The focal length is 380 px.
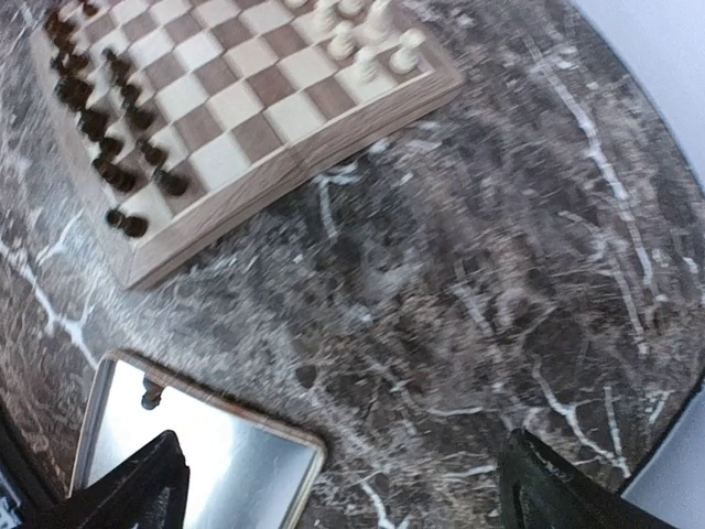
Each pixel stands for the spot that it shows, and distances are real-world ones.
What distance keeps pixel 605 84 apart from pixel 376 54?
0.256 metres

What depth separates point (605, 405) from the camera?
0.854ft

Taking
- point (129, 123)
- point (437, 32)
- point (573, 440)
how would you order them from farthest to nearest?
point (437, 32) → point (573, 440) → point (129, 123)

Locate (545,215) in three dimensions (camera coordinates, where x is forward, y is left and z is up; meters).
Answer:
(0.272, -0.164, 0.040)

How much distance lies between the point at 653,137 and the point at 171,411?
0.521 m

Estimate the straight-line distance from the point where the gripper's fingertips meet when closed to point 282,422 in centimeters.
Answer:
16.0

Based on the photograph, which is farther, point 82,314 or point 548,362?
point 548,362

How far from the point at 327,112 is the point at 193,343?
180 millimetres

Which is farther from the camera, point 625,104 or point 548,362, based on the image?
point 625,104

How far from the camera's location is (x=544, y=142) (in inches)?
10.99

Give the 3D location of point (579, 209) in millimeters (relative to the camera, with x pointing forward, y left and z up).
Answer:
(276, -202, 47)

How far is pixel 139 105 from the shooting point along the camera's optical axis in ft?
0.751

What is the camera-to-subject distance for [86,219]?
0.242m

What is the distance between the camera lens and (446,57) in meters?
0.253

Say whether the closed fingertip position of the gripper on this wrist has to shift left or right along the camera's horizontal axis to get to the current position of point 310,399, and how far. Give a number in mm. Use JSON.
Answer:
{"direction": "left", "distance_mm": 22}

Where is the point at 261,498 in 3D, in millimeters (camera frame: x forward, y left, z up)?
(231, 57, -167)

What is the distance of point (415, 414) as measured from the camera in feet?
0.812

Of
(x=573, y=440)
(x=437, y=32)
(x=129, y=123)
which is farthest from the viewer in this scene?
(x=437, y=32)

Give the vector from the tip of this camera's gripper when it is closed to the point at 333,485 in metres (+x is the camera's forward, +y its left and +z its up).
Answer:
(0.144, 0.007, -0.104)

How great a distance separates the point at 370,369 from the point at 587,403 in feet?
0.639

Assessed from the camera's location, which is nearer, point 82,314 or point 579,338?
point 82,314

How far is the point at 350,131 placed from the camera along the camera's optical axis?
0.237 meters

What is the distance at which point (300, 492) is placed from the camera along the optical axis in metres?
0.229

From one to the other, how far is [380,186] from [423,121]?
0.065m

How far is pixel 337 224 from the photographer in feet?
0.843

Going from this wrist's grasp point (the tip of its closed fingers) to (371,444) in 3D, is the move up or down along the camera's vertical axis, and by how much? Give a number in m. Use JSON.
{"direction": "down", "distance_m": 0.073}

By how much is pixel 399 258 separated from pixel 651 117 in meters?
0.347
